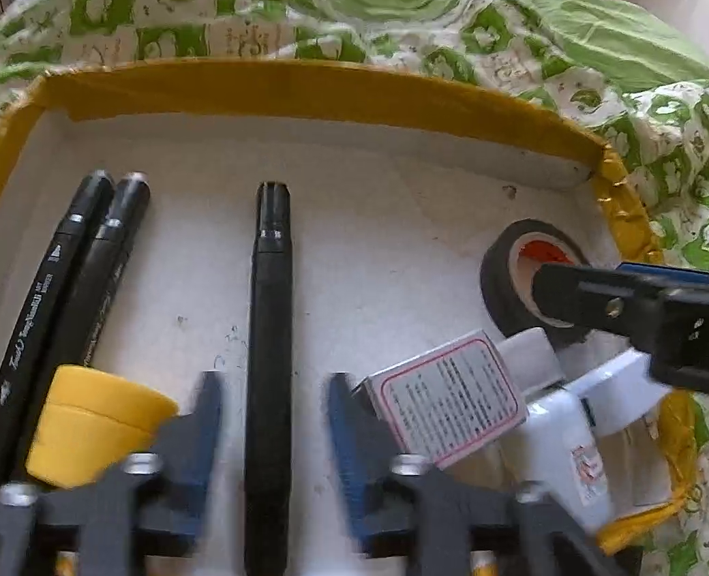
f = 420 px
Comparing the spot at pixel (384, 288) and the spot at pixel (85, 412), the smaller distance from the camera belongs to the spot at pixel (85, 412).
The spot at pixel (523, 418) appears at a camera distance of 121 mm.
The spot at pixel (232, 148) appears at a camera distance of 177 mm.
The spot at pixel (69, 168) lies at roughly 150 mm from the camera.
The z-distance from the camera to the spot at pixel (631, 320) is 103 mm.
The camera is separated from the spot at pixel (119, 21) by 181 mm.
